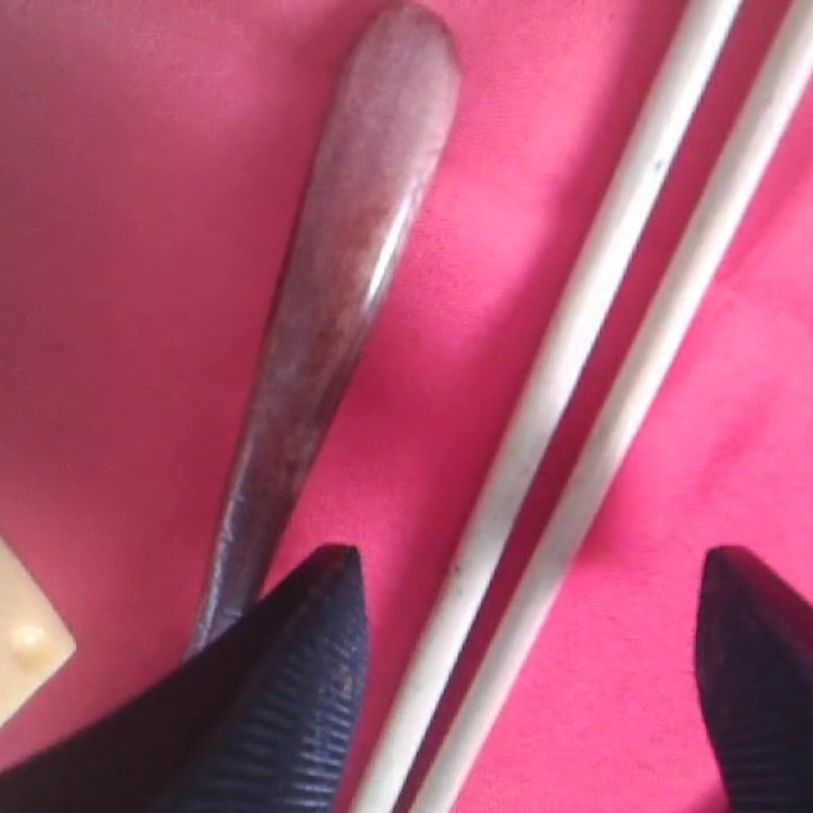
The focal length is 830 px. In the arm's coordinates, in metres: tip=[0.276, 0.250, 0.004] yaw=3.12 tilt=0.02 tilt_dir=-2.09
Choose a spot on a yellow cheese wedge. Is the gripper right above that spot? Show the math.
Yellow cheese wedge: pixel (33, 642)
Spot straight below the gripper: (537, 560)
Gap right in the image: about -0.078 m
Gap up in the image: about -0.013 m
Image right, in the arm's axes = (cos(yaw), sin(yaw)) = (cos(3.12), sin(3.12)) = (-1.000, 0.022)
Image up, in the arm's axes = (-sin(yaw), cos(yaw)) = (-0.022, -1.000)
Move = gap right * image right + gap up * image up = -0.078 * (-1.000, 0.022) + (-0.013) * (-0.022, -1.000) = (0.078, 0.011) m
New position = tip + move = (0.276, 0.250) + (0.078, 0.011) = (0.354, 0.261) m
Length of the move = sqrt(0.078^2 + 0.011^2) = 0.079 m
Lined up (within 0.02 m)? 0.079 >= 0.02, so no
